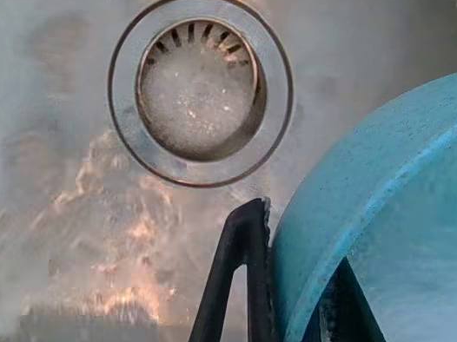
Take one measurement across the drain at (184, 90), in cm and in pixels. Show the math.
Actual size ≈ 11.4 cm
Endpoints: (109, 90), (290, 90)
Apparent size = 290 − 109 = 181 px
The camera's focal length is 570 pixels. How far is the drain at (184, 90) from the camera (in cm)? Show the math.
Distance = focal length × actual size ÷ apparent size = 570 × 11.4 ÷ 181 = 35.9 cm
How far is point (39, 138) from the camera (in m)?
0.317
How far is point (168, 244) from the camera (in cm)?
35.3
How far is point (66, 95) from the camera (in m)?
0.317
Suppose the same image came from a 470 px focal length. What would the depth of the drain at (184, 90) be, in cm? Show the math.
Distance = focal length × actual size ÷ apparent size = 470 × 11.4 ÷ 181 = 29.6 cm
